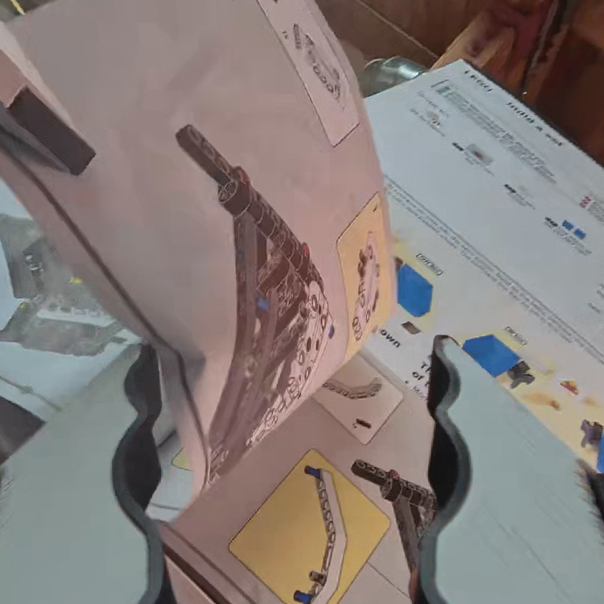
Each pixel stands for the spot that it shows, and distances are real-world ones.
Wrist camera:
How far apart, point to point, are pixel (561, 315) and pixel (222, 365)? Answer in a sentence.
They're about 24.6 cm apart.
Which sits closer to the camera, pixel (338, 154) or pixel (70, 577), in this frame? Answer in a sentence.
Pixel (70, 577) sits closer.
Which of these is closer to the viewer: pixel (531, 330) or pixel (222, 365)? Answer in a sentence.
Pixel (222, 365) is closest.
camera to pixel (130, 471) distance pls
Tell me briefly.
9.2 cm.
Need to know the nearer one: pixel (561, 315) or pixel (386, 29). Tell me briefly.
Pixel (561, 315), it seems.
